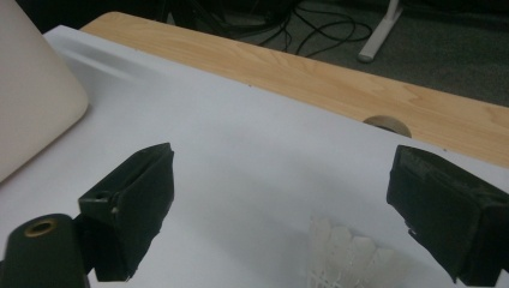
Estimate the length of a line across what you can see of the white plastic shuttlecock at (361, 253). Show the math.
Physical span ≈ 6.0 cm
Edge pixels: (310, 253), (396, 253)
Span in the image = 396 − 310 = 86 px
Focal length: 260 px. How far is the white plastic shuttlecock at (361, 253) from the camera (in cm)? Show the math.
Distance = focal length × physical span ÷ span in the image = 260 × 6.0 ÷ 86 = 18.1 cm
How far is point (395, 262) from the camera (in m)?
0.18
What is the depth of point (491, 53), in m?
1.18
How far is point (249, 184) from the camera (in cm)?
22.9
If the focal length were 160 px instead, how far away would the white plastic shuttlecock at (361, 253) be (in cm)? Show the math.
Distance = focal length × physical span ÷ span in the image = 160 × 6.0 ÷ 86 = 11.2 cm
